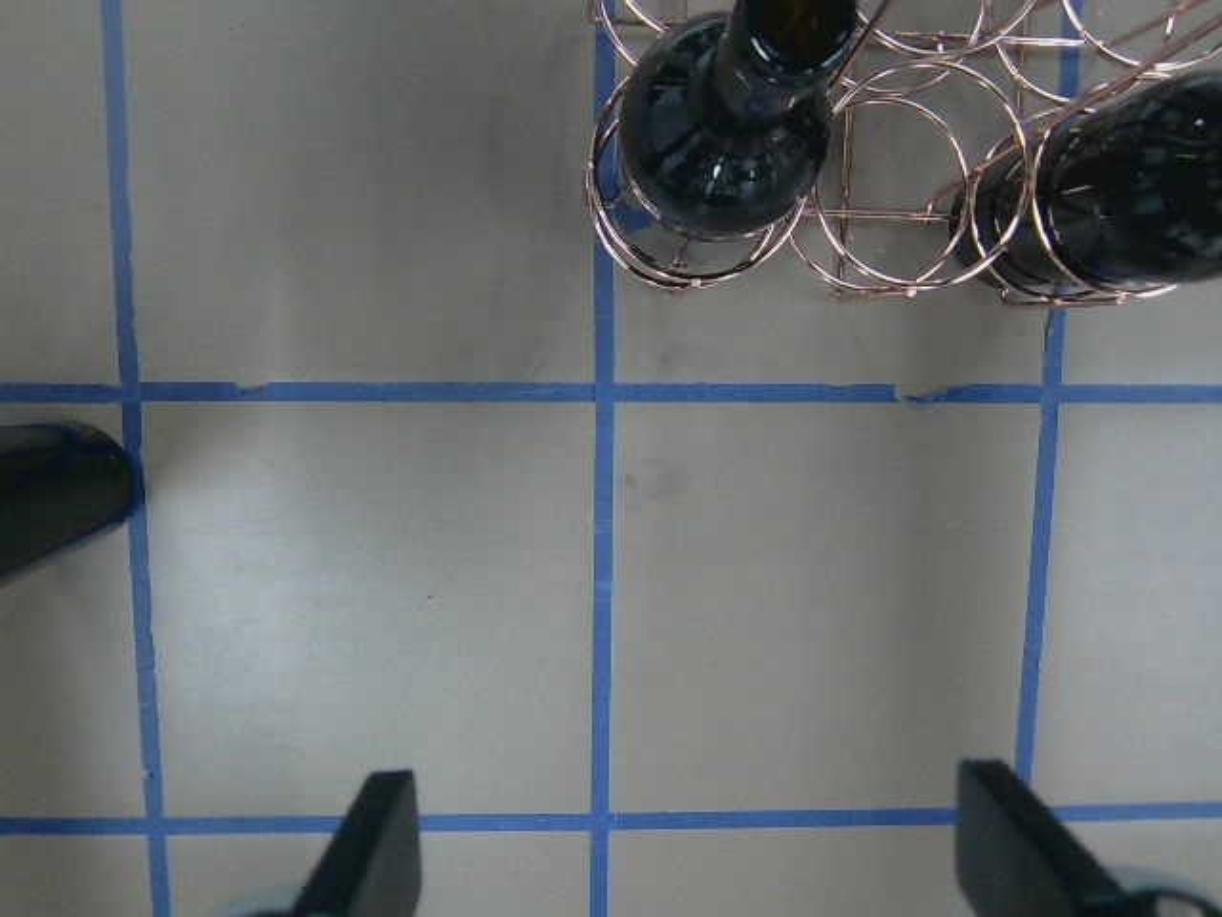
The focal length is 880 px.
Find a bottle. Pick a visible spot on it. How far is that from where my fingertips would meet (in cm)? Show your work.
Where the fingertips would meet: pixel (682, 785), depth: about 16.0 cm
Bottle: pixel (722, 113), depth: about 25.2 cm
Forward = object depth - fingertip depth = 25.2 - 16.0 = 9.2 cm
Right of the fingertips: about 1.8 cm
Down from the fingertips: about -15.7 cm
Total distance = sqrt(forward^2 + right^2 + down^2) = sqrt(9.2^2 + 1.8^2 + (-15.7)^2) = 18.3 cm
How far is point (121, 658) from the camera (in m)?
0.473
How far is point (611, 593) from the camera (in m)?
0.477
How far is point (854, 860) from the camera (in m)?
0.501
